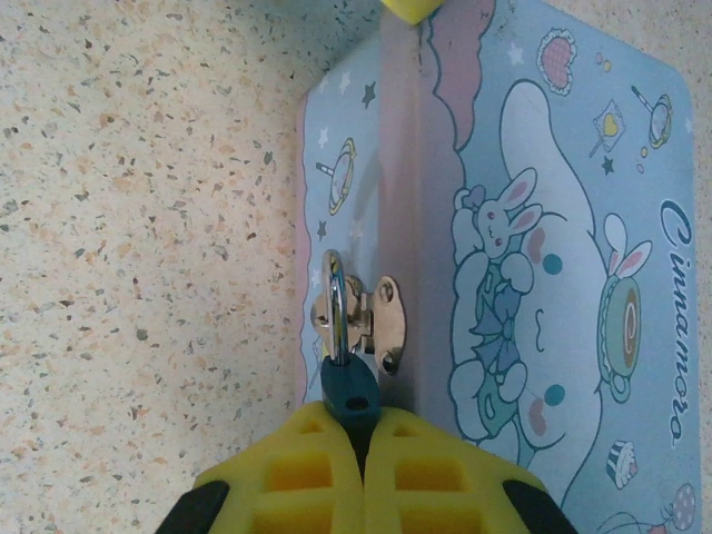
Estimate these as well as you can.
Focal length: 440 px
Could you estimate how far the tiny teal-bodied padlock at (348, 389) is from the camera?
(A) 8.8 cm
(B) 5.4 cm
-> A
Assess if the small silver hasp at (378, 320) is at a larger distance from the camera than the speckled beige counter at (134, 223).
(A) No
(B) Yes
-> A
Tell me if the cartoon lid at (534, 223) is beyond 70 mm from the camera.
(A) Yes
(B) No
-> A
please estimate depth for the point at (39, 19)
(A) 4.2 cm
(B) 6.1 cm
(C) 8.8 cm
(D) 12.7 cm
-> D
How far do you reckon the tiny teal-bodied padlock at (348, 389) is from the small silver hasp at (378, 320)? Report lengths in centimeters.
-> 2.2 cm
